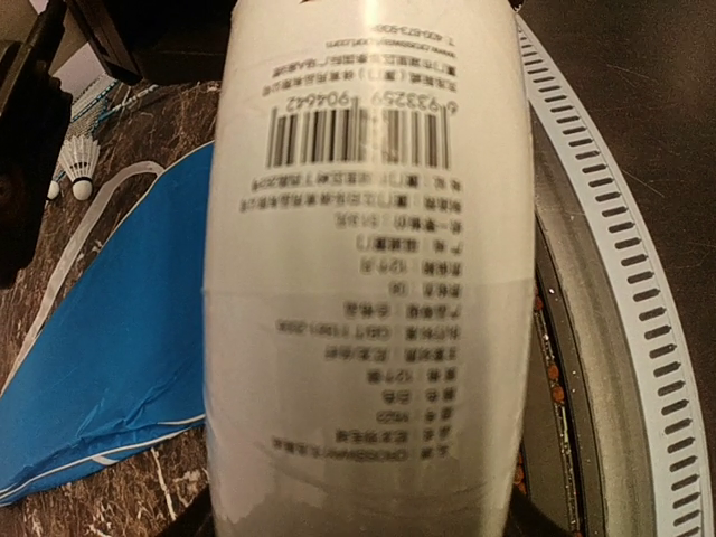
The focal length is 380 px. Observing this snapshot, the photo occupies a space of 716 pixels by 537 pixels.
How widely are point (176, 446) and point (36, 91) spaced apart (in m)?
0.250

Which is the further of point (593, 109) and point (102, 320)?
point (102, 320)

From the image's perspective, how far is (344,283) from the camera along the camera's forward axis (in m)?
0.042

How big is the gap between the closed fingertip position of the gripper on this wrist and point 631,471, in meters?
0.160

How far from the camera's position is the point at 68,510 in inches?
9.93

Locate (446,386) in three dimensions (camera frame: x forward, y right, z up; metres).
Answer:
(0.044, 0.012, -0.014)

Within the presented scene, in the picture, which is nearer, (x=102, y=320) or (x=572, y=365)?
(x=572, y=365)

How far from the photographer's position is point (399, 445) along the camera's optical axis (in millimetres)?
42

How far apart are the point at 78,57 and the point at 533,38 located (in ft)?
2.592

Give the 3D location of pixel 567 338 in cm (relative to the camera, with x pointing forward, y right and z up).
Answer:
(18.2, 11.8, -3.7)

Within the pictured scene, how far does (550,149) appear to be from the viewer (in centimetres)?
22.1

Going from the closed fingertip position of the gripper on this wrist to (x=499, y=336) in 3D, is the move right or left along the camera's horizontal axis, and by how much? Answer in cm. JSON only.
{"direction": "right", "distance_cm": 1.8}

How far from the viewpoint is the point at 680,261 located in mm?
167

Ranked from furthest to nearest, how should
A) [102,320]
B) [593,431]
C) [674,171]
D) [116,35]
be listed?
[102,320], [674,171], [593,431], [116,35]

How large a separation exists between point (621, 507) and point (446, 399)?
0.625 ft

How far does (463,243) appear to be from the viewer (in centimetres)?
4.5

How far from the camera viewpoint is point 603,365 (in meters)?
0.169

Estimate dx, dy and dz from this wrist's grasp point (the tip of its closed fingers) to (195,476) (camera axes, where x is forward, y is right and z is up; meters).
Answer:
(0.132, -0.108, -0.088)

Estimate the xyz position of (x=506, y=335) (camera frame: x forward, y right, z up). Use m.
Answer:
(0.050, 0.022, -0.009)

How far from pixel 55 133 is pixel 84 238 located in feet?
1.225

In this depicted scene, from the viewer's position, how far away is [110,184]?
0.390 meters

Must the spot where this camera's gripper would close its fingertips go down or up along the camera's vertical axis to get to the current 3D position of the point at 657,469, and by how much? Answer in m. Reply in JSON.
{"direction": "down", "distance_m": 0.050}

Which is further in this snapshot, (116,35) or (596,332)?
(596,332)

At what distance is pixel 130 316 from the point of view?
0.279 metres

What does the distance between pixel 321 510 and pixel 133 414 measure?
0.862 feet

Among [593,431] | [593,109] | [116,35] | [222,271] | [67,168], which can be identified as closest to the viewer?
[222,271]

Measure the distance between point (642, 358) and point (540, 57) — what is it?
9.28 inches
